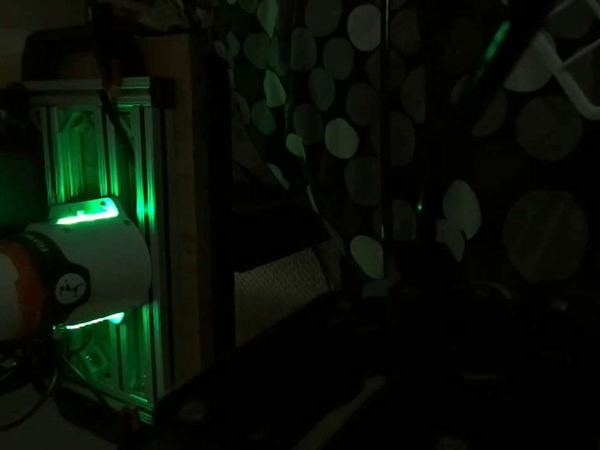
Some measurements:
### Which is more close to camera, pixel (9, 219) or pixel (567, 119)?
Pixel (567, 119).

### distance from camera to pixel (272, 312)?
155.5 centimetres.

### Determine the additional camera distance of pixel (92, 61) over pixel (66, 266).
10.2 centimetres.

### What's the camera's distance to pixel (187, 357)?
69.7 centimetres.

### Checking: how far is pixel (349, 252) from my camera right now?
54.4 centimetres.

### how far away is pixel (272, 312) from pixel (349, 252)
105.4 centimetres.

